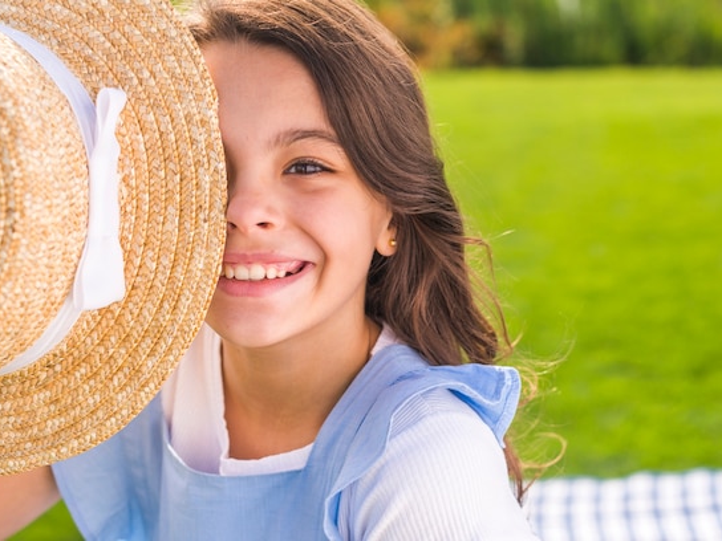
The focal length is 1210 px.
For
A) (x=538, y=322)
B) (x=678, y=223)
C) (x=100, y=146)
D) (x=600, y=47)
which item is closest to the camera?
(x=100, y=146)

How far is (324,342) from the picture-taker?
2.02 m

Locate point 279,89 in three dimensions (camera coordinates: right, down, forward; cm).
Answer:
(-12, -27, 181)

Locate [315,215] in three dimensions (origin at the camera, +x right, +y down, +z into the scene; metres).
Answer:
(-0.07, -0.08, 1.83)

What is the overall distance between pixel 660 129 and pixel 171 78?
21.1 ft

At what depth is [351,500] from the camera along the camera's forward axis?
5.90 feet

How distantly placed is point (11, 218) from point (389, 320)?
92 cm

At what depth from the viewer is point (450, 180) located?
2416 mm

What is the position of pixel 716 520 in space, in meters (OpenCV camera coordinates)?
(0.87, 0.61, 2.94)

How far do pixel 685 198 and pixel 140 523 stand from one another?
463 cm

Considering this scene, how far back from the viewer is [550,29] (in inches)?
407

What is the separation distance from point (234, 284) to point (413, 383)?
322 mm

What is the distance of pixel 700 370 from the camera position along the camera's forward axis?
175 inches

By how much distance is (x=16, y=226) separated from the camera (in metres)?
1.36

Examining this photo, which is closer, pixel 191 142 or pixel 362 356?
pixel 191 142

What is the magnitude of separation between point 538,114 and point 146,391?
6.80 meters

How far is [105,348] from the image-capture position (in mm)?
1634

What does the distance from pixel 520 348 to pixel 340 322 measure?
101 inches

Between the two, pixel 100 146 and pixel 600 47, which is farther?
pixel 600 47

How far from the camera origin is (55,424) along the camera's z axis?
167 cm

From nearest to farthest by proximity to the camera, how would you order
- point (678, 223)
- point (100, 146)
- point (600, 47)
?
point (100, 146) < point (678, 223) < point (600, 47)

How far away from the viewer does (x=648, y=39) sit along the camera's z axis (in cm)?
1024

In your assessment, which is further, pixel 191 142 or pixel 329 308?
pixel 329 308
